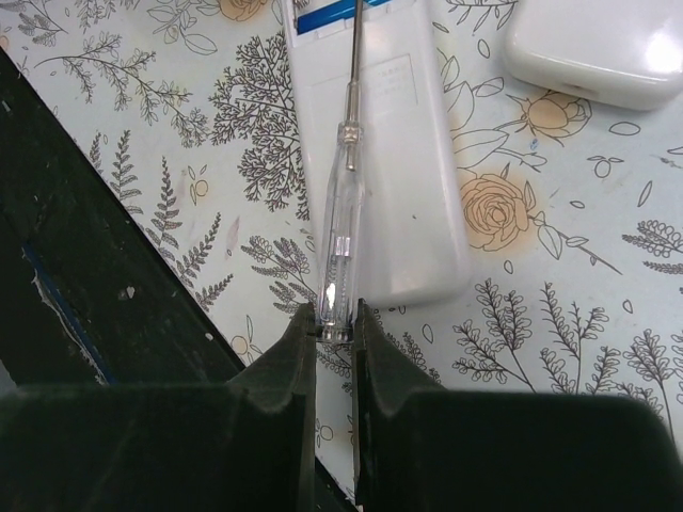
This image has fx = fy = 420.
Q: What's the distance to point <336, 444> from the camera position, in millimeters?
A: 165 mm.
Q: How far is the screwdriver at <339, 235> from where the picture was taken, in millimeters?
A: The camera is 131 mm from the screwdriver at <339, 235>.
